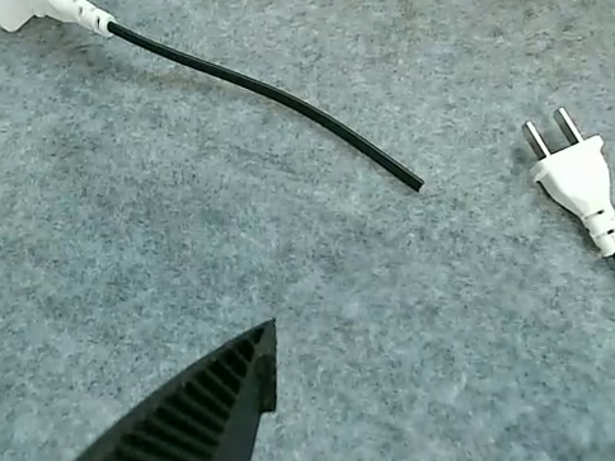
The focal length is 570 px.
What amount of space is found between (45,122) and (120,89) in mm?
30

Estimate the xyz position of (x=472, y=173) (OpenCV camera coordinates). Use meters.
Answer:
(0.058, -0.020, 0.205)

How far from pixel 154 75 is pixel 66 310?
0.304ft

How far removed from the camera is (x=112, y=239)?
199 millimetres

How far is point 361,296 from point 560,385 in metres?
0.07

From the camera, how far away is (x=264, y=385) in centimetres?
11.9

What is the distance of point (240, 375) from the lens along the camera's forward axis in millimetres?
113

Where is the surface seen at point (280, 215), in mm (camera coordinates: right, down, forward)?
(-10, -5, 201)

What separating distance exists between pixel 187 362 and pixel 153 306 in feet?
0.07

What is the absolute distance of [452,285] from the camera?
192mm

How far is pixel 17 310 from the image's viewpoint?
0.19m

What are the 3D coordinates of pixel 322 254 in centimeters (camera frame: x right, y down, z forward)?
(0.5, 0.8, 19.6)

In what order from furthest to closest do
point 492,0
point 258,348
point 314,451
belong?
point 492,0
point 314,451
point 258,348

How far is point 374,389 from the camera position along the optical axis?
0.596 feet

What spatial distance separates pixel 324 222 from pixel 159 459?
12.3cm

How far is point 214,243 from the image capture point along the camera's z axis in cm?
19.8

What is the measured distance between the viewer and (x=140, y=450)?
0.09m

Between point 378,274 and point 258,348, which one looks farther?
point 378,274

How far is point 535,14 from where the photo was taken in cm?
22.6

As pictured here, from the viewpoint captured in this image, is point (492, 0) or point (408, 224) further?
point (492, 0)

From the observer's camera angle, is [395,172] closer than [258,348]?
No

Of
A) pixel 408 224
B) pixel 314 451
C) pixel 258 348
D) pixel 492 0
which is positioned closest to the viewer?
pixel 258 348

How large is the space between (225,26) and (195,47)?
0.048 ft
